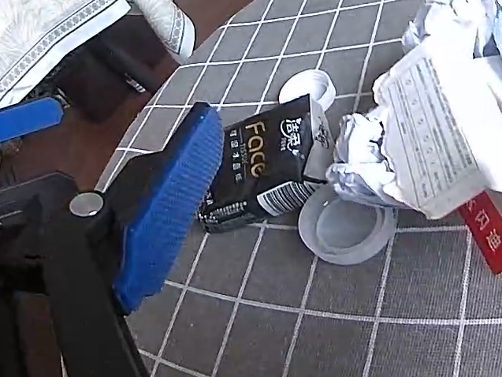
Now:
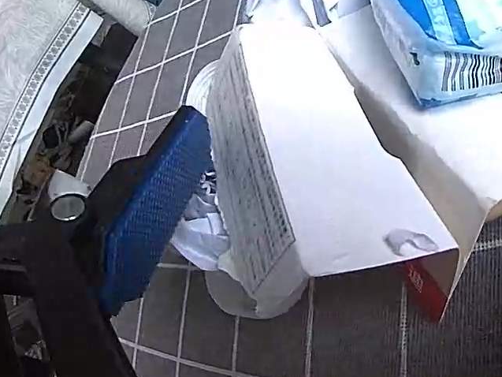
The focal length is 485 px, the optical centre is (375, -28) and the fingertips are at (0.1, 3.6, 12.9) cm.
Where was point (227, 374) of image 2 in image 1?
[295, 308]
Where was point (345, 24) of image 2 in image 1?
[490, 60]
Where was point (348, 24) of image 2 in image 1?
[492, 61]
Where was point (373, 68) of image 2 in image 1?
out of view
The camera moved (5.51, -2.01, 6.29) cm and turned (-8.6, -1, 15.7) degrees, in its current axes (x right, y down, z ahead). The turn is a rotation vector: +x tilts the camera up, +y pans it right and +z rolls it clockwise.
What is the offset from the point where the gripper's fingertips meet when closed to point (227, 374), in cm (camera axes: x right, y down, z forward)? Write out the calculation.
Match in image 1: (295, 308)
Lens distortion: too large to triangulate
Estimated depth ≈ 11.6 cm
Right of the camera ≈ -5.0 cm
Down from the camera ≈ 13.6 cm
Offset = (right, down, depth) - fingertips = (-5.0, 13.6, 11.6) - (0.1, 3.6, 12.9) = (-5.1, 10.0, -1.3) cm
If I closed now, would that point be between the fingertips? no
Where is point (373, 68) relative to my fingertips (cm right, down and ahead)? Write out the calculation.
Match in image 1: out of view, so can't triangulate
Estimated depth ≈ 11.8 cm
Right of the camera = (x - centre x) · depth / focal length = (373 - 375) · 11.8 / 485 = 0.0 cm
Down from the camera = (y - centre y) · depth / focal length = (68 - (-28)) · 11.8 / 485 = 2.3 cm
Offset = (right, down, depth) - fingertips = (0.0, 2.3, 11.8) - (0.1, 3.6, 12.9) = (-0.1, -1.3, -1.1) cm
If I closed now, would that point be between the fingertips? maybe
